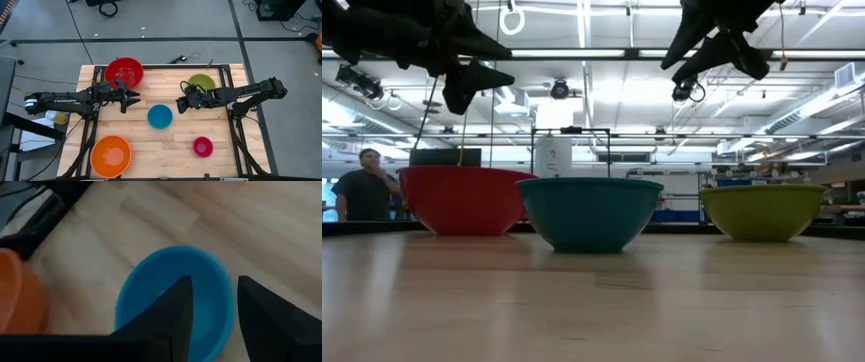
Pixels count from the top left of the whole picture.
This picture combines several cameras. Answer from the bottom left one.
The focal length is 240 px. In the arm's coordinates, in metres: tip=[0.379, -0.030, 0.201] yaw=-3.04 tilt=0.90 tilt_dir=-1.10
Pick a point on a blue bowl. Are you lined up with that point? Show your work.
Blue bowl: pixel (210, 303)
Where the gripper would land if it went straight down: (278, 329)
Gap right in the picture ≈ -0.074 m
Gap up in the picture ≈ 0.033 m
Picture right, in the arm's axes = (cos(yaw), sin(yaw)) = (cos(-3.04), sin(-3.04)) = (-0.995, -0.101)
Picture up, in the arm's axes = (-sin(yaw), cos(yaw)) = (0.101, -0.995)
Move = gap right * picture right + gap up * picture up = -0.074 * (-0.995, -0.101) + 0.033 * (0.101, -0.995) = (0.077, -0.025) m
Goal = tip + move = (0.379, -0.030) + (0.077, -0.025) = (0.456, -0.055) m
Length of the move = sqrt(0.077^2 + (-0.025)^2) = 0.081 m
Lined up (within 0.02 m)? 0.081 >= 0.02, so no
